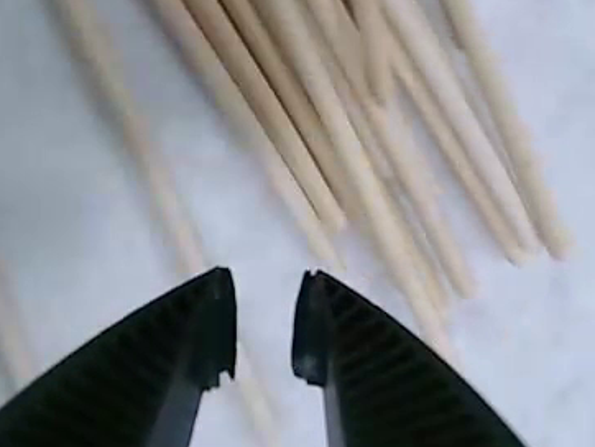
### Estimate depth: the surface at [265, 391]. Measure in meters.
approximately 0.19 m

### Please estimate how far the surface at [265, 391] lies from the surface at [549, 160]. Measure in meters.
approximately 0.10 m

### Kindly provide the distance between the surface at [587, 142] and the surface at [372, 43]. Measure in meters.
approximately 0.07 m

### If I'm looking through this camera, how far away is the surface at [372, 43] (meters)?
approximately 0.18 m

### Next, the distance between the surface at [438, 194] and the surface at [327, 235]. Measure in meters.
approximately 0.03 m

